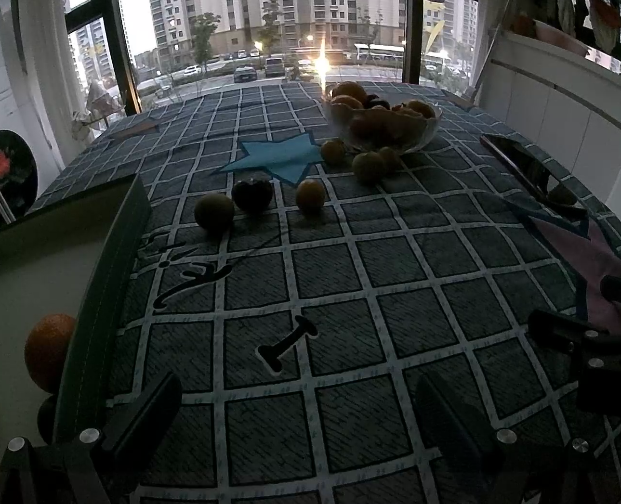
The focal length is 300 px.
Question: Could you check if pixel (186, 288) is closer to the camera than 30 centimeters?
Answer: yep

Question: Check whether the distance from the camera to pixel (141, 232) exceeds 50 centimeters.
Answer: nope

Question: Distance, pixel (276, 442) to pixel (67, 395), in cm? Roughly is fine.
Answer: roughly 9 centimeters

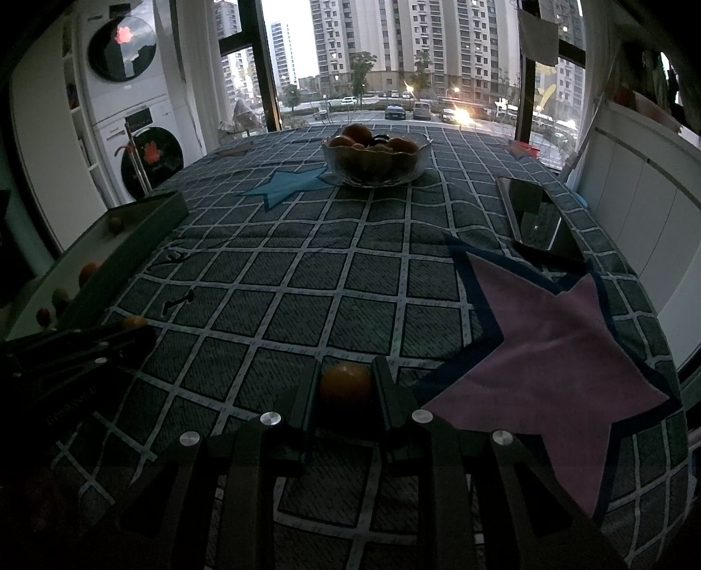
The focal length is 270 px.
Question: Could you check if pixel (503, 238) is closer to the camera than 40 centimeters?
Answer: yep

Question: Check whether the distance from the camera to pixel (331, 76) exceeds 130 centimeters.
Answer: yep

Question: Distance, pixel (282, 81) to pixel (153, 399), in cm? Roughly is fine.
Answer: roughly 219 centimeters

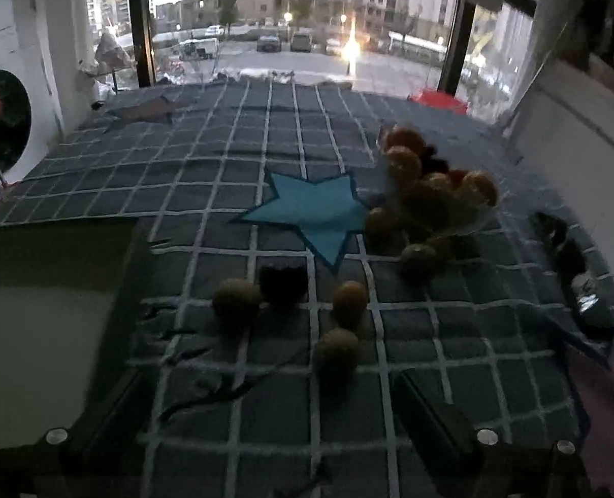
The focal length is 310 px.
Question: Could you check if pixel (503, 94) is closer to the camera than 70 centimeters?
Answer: nope

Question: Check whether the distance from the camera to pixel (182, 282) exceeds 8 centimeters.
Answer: yep

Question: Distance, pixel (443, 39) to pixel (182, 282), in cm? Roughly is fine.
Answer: roughly 206 centimeters

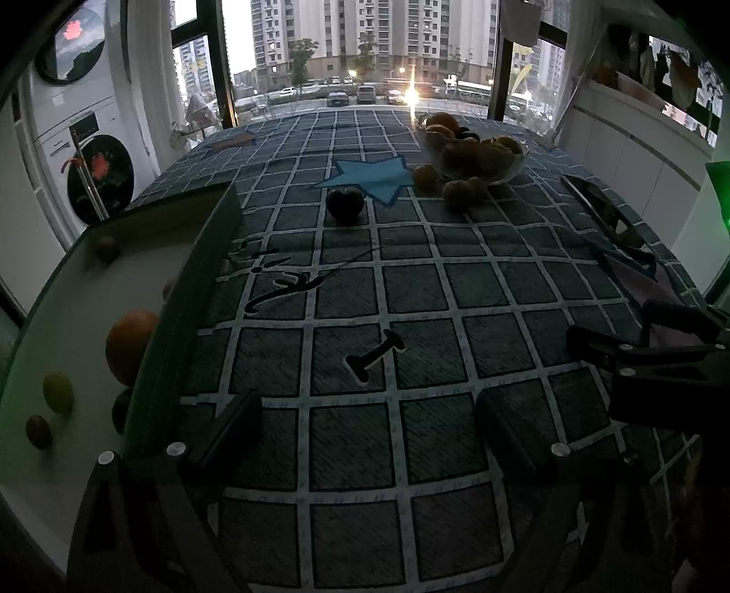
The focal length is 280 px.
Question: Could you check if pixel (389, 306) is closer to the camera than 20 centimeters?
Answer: yep

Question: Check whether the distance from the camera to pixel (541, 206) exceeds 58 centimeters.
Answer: nope

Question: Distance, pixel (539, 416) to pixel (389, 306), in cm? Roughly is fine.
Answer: roughly 10 centimeters

